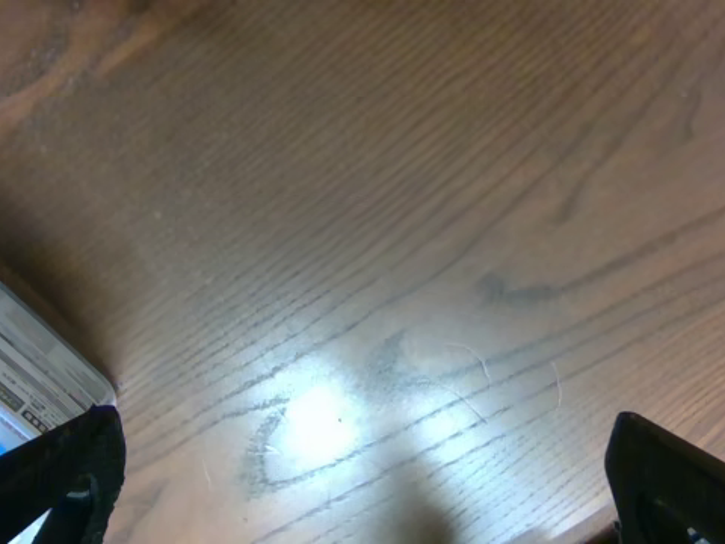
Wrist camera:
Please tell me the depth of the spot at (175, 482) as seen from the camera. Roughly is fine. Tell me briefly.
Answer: Somewhere near 11in.
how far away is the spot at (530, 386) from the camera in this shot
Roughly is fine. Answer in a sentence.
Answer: It's about 11in away.
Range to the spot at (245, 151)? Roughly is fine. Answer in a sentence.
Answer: The spot at (245, 151) sits about 9in away.
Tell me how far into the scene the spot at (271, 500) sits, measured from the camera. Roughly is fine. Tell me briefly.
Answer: 11in, roughly.
